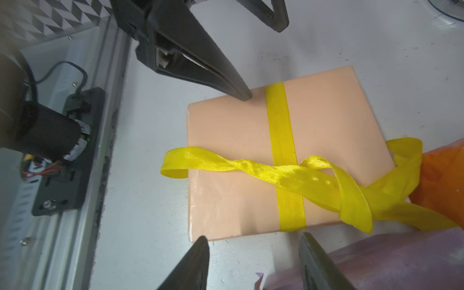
If the hand keeps moving straight where it points, how far until the fingertips are level with the yellow ribbon near (278, 141)? Roughly is fine. Answer in a sentence.
Answer: Only counting the approach direction, the yellow ribbon near (278, 141) is forward of the fingertip plane by 3 inches.
The gripper must shift which way to line up with the yellow ribbon near (278, 141), left or right? Answer in a sentence.
Answer: To reach the yellow ribbon near (278, 141), the hand has to go right.
Should the arm shift up or down, in the image from its camera, to be aimed at the yellow ribbon near (278, 141)? Answer in a sentence.
Answer: In the gripper's camera frame, the direction toward the yellow ribbon near (278, 141) is up.
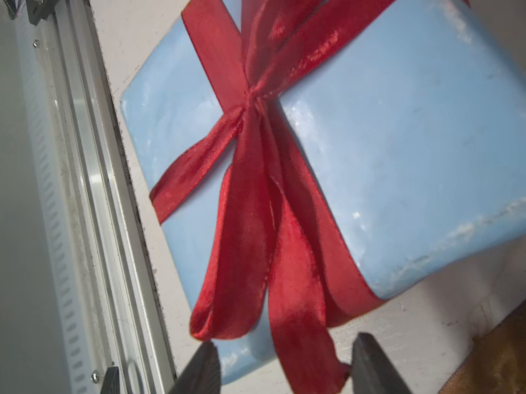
If the hand keeps moving straight where it points, how far until the fingertips are level with the tied red ribbon bow near (255, 95)? Roughly is fine. Answer in a sentence.
Answer: Only counting the approach direction, the tied red ribbon bow near (255, 95) is forward of the fingertip plane by 2 inches.
Should the arm shift up or down, in the image from its camera, to be aimed at the tied red ribbon bow near (255, 95)? Answer in a sentence.
Answer: In the gripper's camera frame, the direction toward the tied red ribbon bow near (255, 95) is up.
